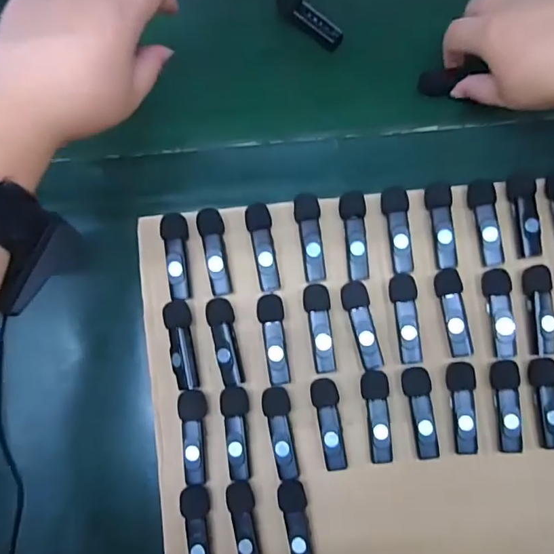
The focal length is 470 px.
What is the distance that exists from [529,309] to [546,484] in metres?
0.126

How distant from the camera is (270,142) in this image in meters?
0.427

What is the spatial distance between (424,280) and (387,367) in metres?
0.071

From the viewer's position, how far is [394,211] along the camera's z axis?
353 millimetres

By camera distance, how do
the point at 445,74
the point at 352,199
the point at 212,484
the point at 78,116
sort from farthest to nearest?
the point at 445,74 → the point at 352,199 → the point at 212,484 → the point at 78,116

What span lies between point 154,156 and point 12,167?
17.2cm

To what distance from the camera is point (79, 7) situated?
0.296 m

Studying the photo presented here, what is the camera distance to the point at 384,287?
352 mm

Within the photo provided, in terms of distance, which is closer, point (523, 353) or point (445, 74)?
point (523, 353)

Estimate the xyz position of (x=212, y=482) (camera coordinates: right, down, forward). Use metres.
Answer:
(-0.047, 0.149, 0.326)

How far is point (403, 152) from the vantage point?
41.1 cm

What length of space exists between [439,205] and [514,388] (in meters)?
0.142

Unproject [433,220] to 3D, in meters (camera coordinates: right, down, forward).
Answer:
(0.116, -0.040, 0.353)

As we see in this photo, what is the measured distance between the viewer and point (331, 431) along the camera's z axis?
31.9 cm

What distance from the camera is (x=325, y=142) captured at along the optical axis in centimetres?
42.3

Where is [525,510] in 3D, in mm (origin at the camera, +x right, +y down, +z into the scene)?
(179, 168, 317)

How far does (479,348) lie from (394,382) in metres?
0.068

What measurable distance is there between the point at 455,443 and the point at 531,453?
58 millimetres

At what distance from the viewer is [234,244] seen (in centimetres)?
36.0

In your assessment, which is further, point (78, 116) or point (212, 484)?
point (212, 484)

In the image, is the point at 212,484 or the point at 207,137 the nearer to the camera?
the point at 212,484

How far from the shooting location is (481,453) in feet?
1.069

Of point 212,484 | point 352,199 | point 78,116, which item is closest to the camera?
point 78,116
